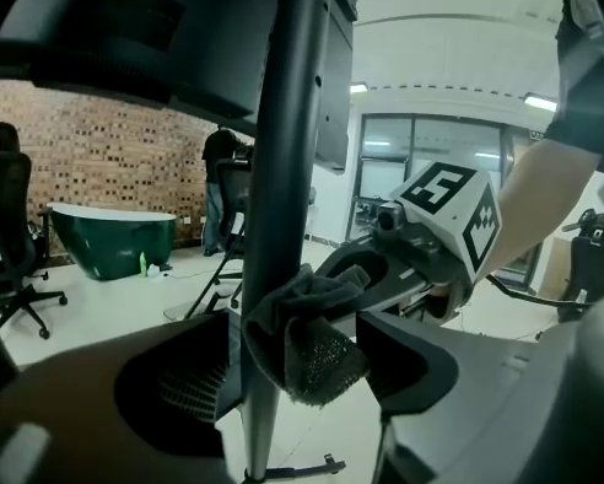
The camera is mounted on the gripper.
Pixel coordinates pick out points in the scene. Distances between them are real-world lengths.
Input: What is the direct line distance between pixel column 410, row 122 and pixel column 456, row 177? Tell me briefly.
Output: They're about 385 centimetres apart.
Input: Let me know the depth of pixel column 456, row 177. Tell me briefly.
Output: Somewhere near 12 centimetres.
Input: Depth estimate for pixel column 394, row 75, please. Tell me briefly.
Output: The depth is 202 centimetres.
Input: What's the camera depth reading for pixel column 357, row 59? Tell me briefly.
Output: The depth is 181 centimetres.
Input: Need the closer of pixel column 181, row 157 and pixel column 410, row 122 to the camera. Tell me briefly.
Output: Pixel column 181, row 157.
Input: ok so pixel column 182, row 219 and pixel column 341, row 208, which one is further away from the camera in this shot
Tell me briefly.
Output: That's pixel column 341, row 208.
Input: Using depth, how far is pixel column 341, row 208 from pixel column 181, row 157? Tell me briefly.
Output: Looks like 282 centimetres.
